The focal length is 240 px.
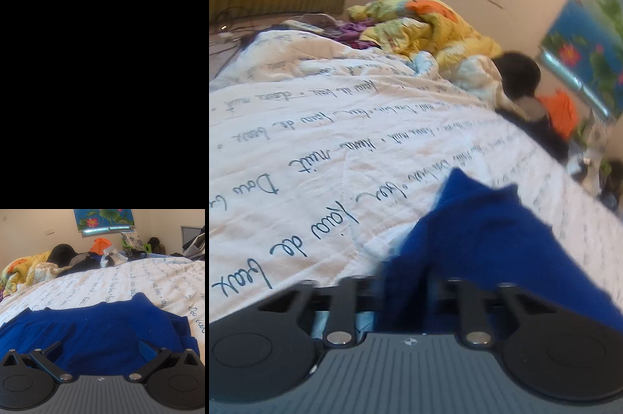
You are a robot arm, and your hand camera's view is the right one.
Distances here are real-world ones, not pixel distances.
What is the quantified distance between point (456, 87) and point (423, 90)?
0.651 ft

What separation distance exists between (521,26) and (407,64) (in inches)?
67.21

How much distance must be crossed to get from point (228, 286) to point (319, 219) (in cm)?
8.7

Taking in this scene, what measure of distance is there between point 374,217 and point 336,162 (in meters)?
0.071

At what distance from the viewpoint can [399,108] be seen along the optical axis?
1.207 ft

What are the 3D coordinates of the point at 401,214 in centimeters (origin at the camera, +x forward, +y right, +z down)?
(21.4, -1.4, 0.6)

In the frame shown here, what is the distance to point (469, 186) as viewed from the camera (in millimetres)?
269

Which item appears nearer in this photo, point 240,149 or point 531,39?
point 240,149

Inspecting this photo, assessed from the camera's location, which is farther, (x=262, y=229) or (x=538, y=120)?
(x=538, y=120)

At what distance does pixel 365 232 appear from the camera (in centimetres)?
18.4

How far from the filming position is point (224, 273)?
111mm

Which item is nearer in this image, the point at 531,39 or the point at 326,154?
the point at 326,154

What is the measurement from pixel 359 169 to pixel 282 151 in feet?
0.262

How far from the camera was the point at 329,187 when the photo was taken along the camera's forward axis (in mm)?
198

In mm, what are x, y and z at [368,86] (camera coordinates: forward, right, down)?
(363, -80, -205)

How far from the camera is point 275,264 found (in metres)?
0.134

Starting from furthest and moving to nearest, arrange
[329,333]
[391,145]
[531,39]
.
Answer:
[531,39], [391,145], [329,333]

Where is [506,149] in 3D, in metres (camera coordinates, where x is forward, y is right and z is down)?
(0.472, 0.194, -0.123)

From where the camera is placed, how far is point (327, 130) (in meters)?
0.248

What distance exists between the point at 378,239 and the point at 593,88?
2607 mm

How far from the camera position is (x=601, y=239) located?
435 millimetres

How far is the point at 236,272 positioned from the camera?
0.117m

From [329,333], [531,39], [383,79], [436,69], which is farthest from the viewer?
[531,39]
